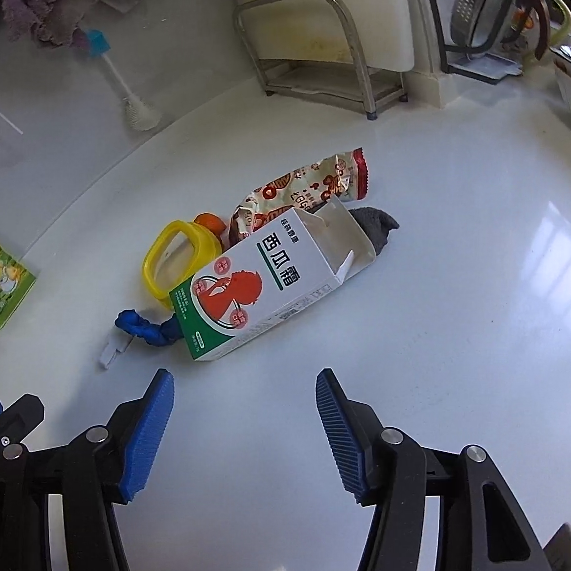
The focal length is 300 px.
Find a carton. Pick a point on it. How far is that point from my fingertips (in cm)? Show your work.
Where the fingertips would meet: at (246, 390), depth ≈ 12.9 cm
Carton: at (304, 255), depth ≈ 15.7 cm
Forward = object depth - fingertip depth = 15.7 - 12.9 = 2.8 cm
Right of the fingertips ≈ 3.1 cm
Down from the fingertips ≈ -6.4 cm
Distance = √(forward² + right² + down²) = √(2.8² + 3.1² + (-6.4)²) = 7.6 cm
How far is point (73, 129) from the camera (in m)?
0.316
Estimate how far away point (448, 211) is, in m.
0.184
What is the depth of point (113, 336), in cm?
24.3
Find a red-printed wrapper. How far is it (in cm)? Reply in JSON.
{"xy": [341, 175], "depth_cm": 18.8}
